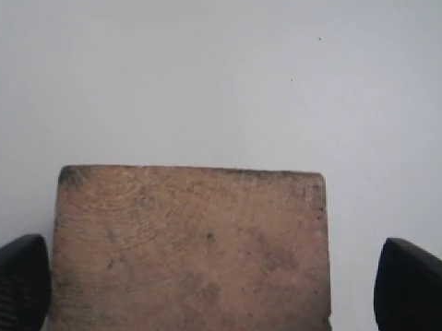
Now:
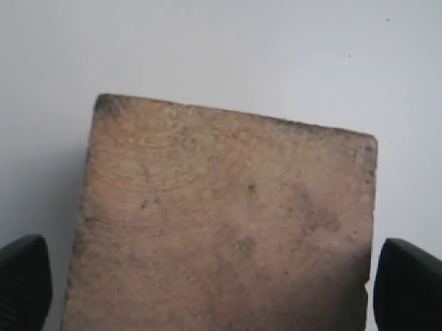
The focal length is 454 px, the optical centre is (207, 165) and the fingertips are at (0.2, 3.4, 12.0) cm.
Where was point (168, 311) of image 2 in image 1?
out of view
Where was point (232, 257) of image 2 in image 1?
[198, 305]
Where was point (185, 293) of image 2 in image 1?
out of view
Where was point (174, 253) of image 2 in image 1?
[143, 307]
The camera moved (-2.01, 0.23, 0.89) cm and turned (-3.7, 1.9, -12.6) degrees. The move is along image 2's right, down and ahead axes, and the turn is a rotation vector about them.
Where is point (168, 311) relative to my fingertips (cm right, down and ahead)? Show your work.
Match in image 1: out of view, so can't triangulate
Depth by eye ≈ 10.1 cm
Right of the camera = (x - centre x) · depth / focal length = (168 - 207) · 10.1 / 454 = -0.9 cm
Down from the camera = (y - centre y) · depth / focal length = (311 - 165) · 10.1 / 454 = 3.2 cm
Offset = (right, down, depth) - fingertips = (-0.9, 3.2, 10.1) - (0.2, 3.4, 12.0) = (-1.1, -0.2, -1.9) cm
Is that point where the fingertips would close? yes
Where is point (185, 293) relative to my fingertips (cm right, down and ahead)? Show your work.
Match in image 1: out of view, so can't triangulate
Depth by eye ≈ 10.1 cm
Right of the camera = (x - centre x) · depth / focal length = (185 - 207) · 10.1 / 454 = -0.5 cm
Down from the camera = (y - centre y) · depth / focal length = (293 - 165) · 10.1 / 454 = 2.8 cm
Offset = (right, down, depth) - fingertips = (-0.5, 2.8, 10.1) - (0.2, 3.4, 12.0) = (-0.7, -0.6, -1.9) cm
Is that point where the fingertips would close? maybe
